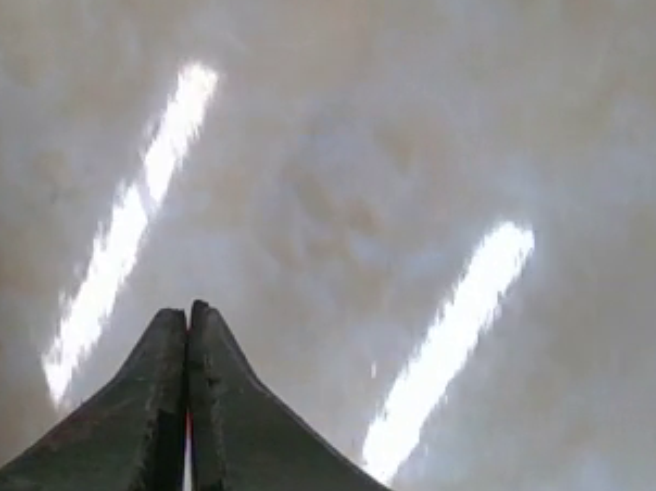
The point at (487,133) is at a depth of 8 in.
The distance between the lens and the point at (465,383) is 8 in.
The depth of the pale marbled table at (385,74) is 8 in.
